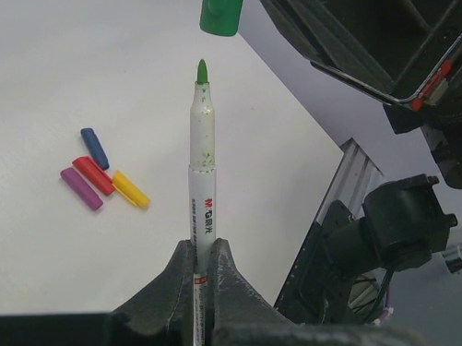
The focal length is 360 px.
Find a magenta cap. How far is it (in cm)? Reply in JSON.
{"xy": [69, 174], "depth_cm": 29.7}
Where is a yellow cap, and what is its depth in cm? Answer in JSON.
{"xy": [131, 193], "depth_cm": 32.6}
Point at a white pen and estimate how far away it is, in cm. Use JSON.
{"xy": [203, 168], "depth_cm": 12.3}
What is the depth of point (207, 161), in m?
0.12
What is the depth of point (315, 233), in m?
0.48
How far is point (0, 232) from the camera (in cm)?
25.2
